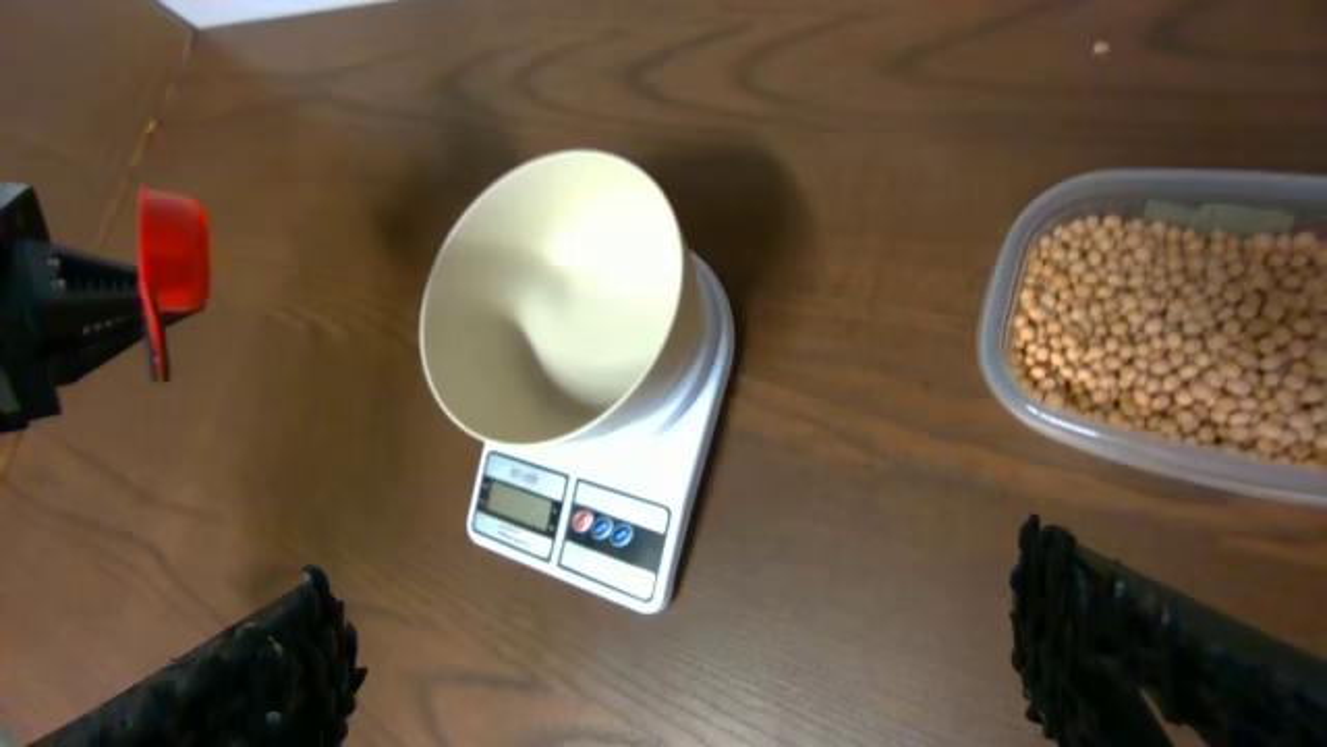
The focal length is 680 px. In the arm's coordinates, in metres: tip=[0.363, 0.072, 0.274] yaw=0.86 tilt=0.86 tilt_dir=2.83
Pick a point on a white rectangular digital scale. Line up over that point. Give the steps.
White rectangular digital scale: at (583, 501)
Spot straight below the gripper: (892, 615)
Error right in the image ≈ -0.172 m
Error up in the image ≈ 0.065 m
Image right, in the arm's axes = (cos(yaw), sin(yaw)) = (cos(0.86), sin(0.86)) = (0.652, 0.758)
Image up, in the arm's axes = (-sin(yaw), cos(yaw)) = (-0.758, 0.652)
Move = error right × image right + error up × image up = -0.172 × (0.652, 0.758) + 0.065 × (-0.758, 0.652) = (-0.161, -0.088) m
Goal = tip + move = (0.363, 0.072) + (-0.161, -0.088) = (0.202, -0.016) m
Length of the move = √((-0.161)² + (-0.088)²) = 0.183 m
Lined up before the move (within 0.02 m)? 0.183 ≥ 0.02, so no
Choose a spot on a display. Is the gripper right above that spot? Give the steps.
Display: at (513, 505)
Spot straight below the gripper: (892, 615)
Error right in the image ≈ -0.225 m
Error up in the image ≈ 0.065 m
Image right, in the arm's axes = (cos(yaw), sin(yaw)) = (cos(0.86), sin(0.86)) = (0.652, 0.758)
Image up, in the arm's axes = (-sin(yaw), cos(yaw)) = (-0.758, 0.652)
Move = error right × image right + error up × image up = -0.225 × (0.652, 0.758) + 0.065 × (-0.758, 0.652) = (-0.196, -0.128) m
Goal = tip + move = (0.363, 0.072) + (-0.196, -0.128) = (0.167, -0.056) m
Length of the move = √((-0.196)² + (-0.128)²) = 0.234 m
Lined up (within 0.02 m)? 0.234 ≥ 0.02, so no
